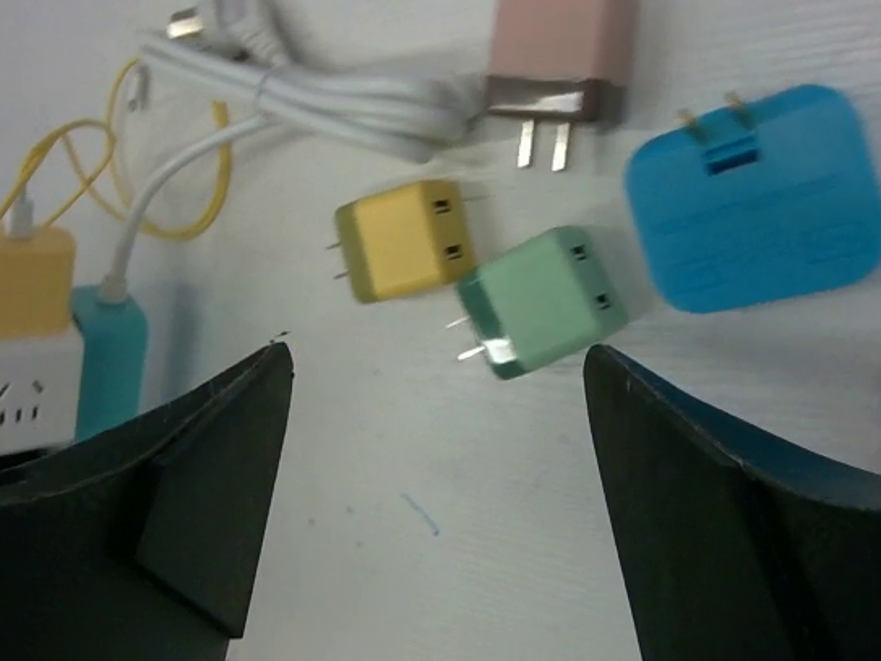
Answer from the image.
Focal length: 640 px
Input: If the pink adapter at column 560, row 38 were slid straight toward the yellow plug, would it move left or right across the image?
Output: left
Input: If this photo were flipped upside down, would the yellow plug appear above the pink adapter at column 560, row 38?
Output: yes
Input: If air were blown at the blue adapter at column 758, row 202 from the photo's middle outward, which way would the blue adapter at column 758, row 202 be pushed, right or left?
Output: right
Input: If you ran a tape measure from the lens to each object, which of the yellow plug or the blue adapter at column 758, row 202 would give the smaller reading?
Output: the blue adapter
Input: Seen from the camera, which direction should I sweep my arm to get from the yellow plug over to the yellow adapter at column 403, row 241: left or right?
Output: right
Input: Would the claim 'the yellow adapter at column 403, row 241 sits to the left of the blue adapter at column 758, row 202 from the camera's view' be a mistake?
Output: no
